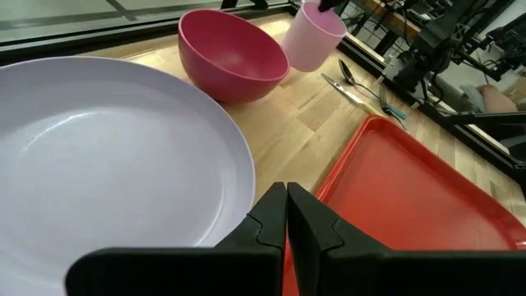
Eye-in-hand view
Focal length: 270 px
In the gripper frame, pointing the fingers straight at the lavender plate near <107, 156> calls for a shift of 162mm to the left and 37mm down.
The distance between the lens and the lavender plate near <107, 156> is 254mm.
